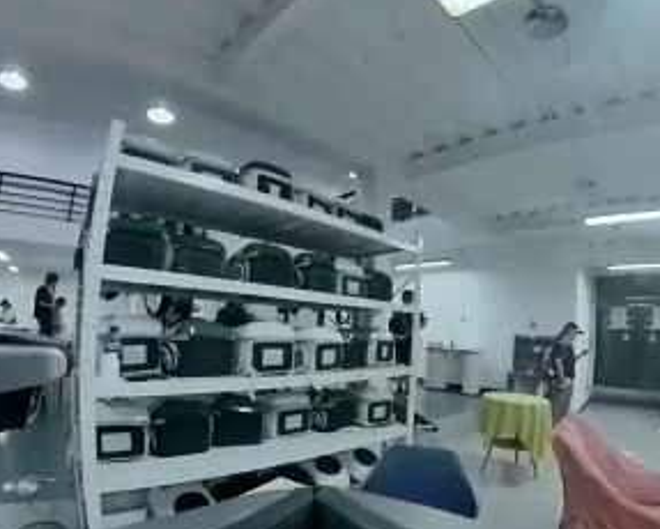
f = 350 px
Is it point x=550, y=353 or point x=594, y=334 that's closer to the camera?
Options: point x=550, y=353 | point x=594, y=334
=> point x=550, y=353
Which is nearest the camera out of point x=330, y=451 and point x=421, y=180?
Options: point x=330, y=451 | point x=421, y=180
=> point x=330, y=451
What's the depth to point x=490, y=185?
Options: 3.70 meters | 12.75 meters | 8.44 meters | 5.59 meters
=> 3.70 meters
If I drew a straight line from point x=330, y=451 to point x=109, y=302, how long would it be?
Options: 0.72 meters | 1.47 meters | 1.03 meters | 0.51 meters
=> 1.47 meters
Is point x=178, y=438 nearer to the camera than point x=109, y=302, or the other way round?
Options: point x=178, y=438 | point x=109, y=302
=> point x=178, y=438
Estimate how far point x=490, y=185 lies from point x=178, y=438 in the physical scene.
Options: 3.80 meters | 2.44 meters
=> 3.80 meters
